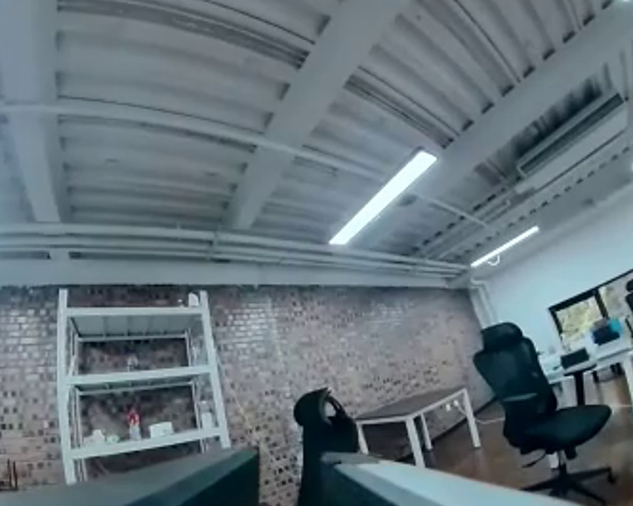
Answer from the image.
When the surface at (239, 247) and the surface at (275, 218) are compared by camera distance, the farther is the surface at (275, 218).
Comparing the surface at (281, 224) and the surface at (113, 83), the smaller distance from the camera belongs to the surface at (113, 83).
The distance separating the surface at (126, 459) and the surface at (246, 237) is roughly 207 cm.
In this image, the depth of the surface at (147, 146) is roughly 189 cm.
